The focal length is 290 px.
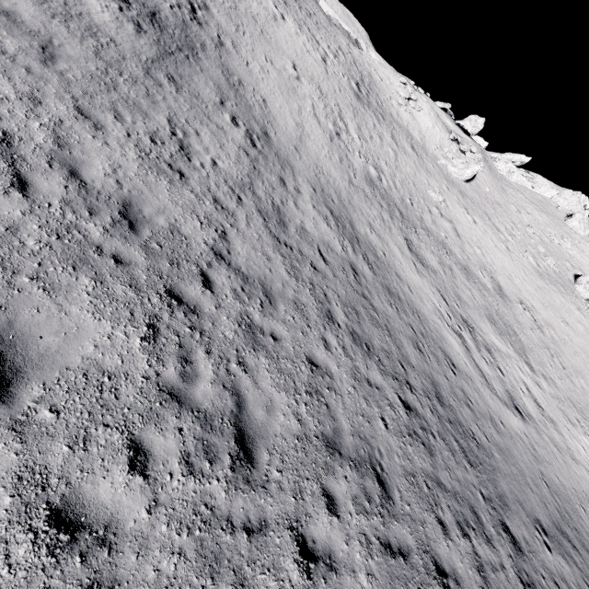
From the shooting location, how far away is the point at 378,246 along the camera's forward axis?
16.7 m

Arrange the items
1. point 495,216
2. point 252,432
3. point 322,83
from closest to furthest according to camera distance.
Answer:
point 252,432, point 322,83, point 495,216

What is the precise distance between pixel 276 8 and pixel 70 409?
32.9 m

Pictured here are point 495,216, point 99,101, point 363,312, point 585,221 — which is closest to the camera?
point 99,101

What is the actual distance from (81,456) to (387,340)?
400 inches

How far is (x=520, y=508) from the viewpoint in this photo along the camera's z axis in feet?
35.8

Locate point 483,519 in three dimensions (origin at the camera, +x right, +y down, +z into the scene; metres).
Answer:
(5.94, 7.06, 9.24)

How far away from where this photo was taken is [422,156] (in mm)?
32188

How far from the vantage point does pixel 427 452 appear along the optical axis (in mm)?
9383

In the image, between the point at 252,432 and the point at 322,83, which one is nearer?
the point at 252,432

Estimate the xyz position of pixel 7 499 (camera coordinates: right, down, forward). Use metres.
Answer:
(-3.60, 2.57, 3.70)

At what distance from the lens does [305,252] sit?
1142 centimetres

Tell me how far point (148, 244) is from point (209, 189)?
3.50m

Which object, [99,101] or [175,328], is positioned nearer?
[175,328]

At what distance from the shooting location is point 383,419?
8.97 m

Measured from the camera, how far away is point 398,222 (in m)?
20.9

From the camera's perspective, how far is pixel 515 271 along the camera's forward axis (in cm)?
2869

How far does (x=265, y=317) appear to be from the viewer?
823 cm

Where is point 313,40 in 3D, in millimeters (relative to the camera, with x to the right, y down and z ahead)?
(1757, -23694, 27422)

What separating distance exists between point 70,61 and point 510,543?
1996cm

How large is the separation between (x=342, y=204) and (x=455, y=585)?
15.3 m

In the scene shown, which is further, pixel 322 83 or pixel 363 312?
pixel 322 83

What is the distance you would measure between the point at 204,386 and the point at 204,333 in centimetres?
123
